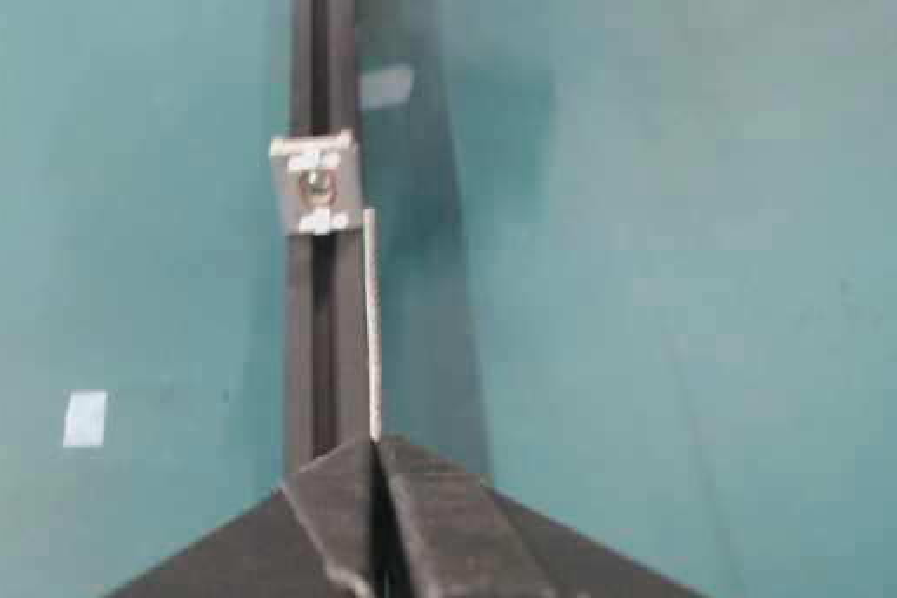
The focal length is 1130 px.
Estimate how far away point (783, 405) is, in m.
0.28
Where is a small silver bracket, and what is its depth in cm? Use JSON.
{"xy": [317, 178], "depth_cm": 26.9}
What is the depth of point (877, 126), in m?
0.34
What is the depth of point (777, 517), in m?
0.27
